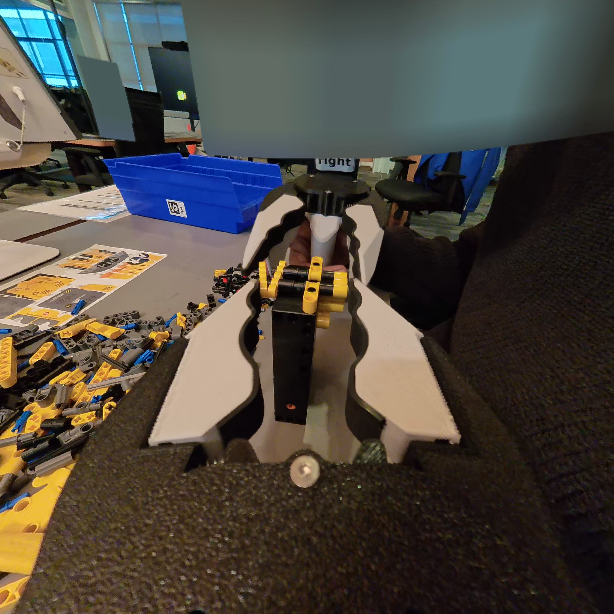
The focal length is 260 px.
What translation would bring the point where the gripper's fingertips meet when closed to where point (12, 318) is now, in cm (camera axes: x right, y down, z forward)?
(-30.7, 2.6, 11.6)

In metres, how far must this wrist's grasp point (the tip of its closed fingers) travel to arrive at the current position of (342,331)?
0.15

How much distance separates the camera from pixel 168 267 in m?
0.38

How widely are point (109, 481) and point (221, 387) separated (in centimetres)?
2.9

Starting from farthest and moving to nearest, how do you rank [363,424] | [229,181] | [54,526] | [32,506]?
[229,181], [32,506], [363,424], [54,526]

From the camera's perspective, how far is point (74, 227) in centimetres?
47.8

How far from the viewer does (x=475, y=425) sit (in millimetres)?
64

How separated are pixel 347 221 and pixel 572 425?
0.18 metres

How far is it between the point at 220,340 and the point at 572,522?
0.583 ft

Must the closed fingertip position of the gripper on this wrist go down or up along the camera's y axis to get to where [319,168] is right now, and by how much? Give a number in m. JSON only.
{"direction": "up", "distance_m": 0.127}

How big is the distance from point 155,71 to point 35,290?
21.256 ft

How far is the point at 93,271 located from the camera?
356 mm

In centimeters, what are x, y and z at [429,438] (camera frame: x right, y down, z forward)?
(3.0, 3.2, 6.2)

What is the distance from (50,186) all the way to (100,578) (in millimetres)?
4725

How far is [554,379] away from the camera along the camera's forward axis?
14.1cm

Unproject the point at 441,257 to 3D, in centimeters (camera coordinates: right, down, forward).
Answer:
(17.1, -6.3, 32.7)

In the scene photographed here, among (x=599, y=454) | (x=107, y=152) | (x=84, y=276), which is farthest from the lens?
(x=107, y=152)

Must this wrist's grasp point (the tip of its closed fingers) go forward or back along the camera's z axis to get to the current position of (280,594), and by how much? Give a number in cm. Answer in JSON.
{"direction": "back", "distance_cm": 11.5}

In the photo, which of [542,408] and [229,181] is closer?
[542,408]

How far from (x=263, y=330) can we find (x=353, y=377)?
0.21 m

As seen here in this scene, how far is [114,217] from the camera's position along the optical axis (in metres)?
0.53

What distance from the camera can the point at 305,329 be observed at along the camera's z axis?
0.471ft

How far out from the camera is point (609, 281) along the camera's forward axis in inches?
5.33

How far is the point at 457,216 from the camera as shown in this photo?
3.26 m

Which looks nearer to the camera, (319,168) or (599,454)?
(599,454)

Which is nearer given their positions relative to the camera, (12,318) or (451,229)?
(12,318)

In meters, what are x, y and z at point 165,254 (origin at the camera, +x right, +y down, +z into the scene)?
(-0.226, -0.084, 0.412)
